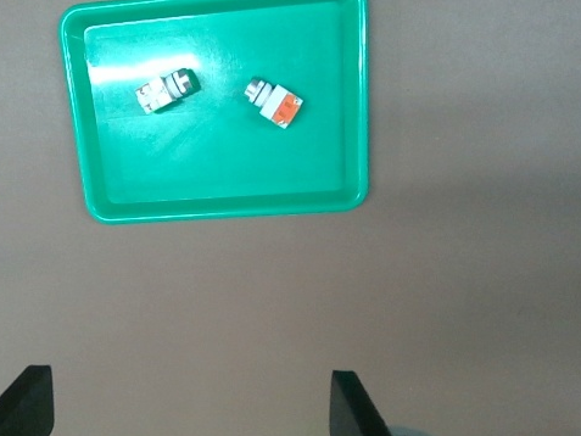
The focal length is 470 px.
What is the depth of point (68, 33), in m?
0.53
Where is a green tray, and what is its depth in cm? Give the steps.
Location: (206, 158)
Edges: (74, 121), (367, 90)
Apparent size = √((367 - 74)² + (121 - 90)²) = 295 px
Actual size ≈ 33.4 cm
Depth = focal length · actual size / apparent size = 470 · 33.4 / 295 = 53.2 cm
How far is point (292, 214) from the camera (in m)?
0.58
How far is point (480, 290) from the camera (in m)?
0.59
